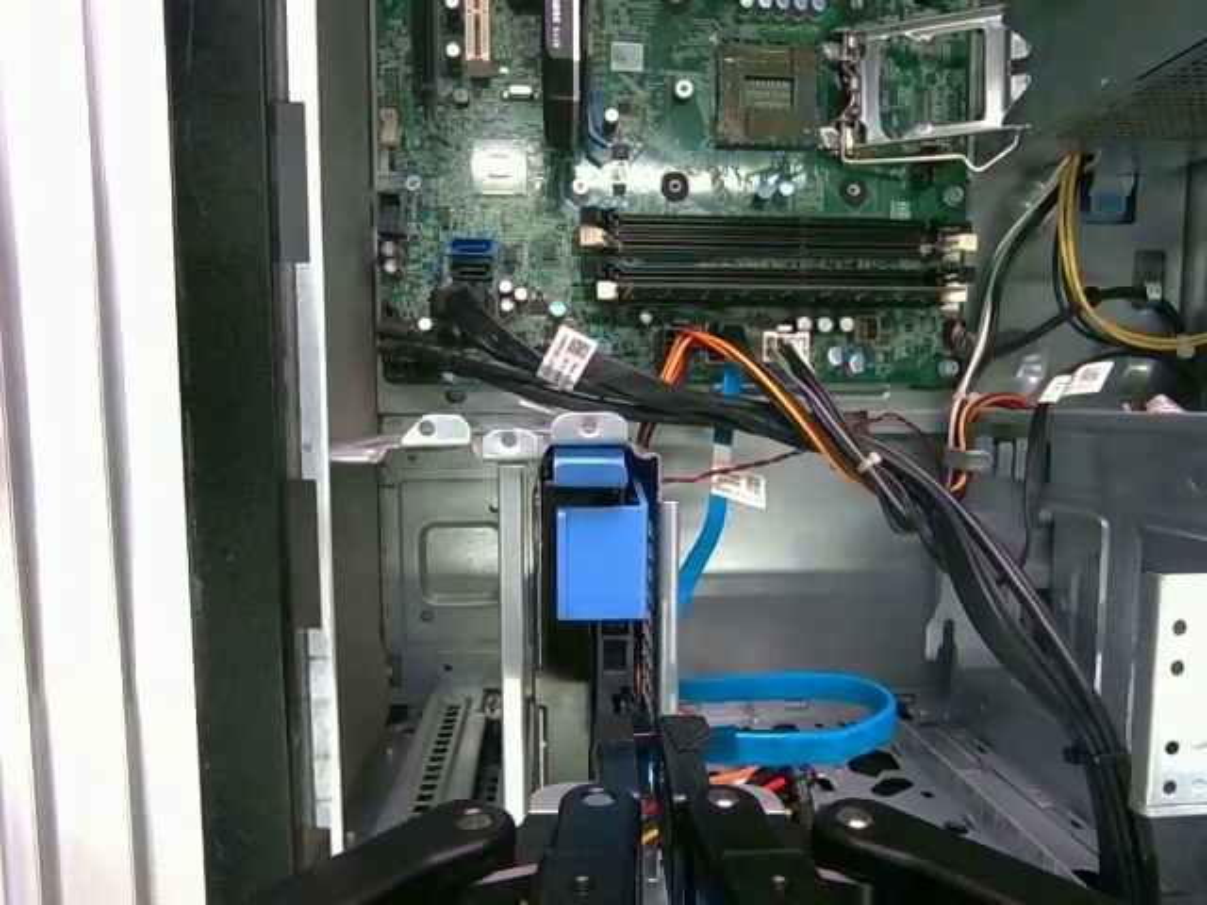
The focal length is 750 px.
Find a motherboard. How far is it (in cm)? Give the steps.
Location: (623, 164)
Opposite edges: (376, 194), (966, 194)
Size in pixels = 966 - 376 = 590 px
Physical size ~ 24.3 cm
Distance = focal length * physical size / size in pixels = 750 * 24.3 / 590 = 30.9 cm
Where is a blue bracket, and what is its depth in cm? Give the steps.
Location: (600, 545)
Opposite edges: (601, 447), (601, 619)
Size in pixels = 619 - 447 = 172 px
Physical size ~ 4.0 cm
Distance = focal length * physical size / size in pixels = 750 * 4.0 / 172 = 17.4 cm
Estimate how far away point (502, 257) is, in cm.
30.1
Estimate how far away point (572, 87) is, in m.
0.234
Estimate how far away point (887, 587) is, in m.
0.343
